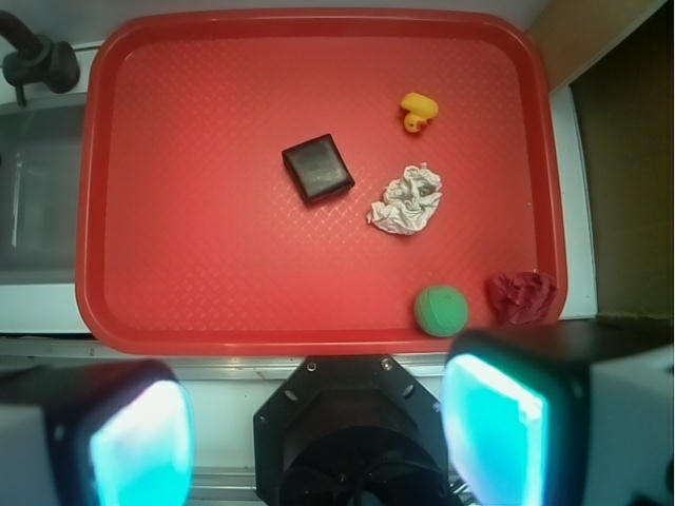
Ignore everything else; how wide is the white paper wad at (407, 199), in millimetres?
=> approximately 66 millimetres
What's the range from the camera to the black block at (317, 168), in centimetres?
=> approximately 29 centimetres
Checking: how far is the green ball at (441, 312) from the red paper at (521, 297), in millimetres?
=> approximately 75 millimetres
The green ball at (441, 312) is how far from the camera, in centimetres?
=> approximately 28 centimetres
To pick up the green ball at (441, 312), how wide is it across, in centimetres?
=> approximately 4 centimetres
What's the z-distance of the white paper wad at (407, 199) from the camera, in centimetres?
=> approximately 31 centimetres
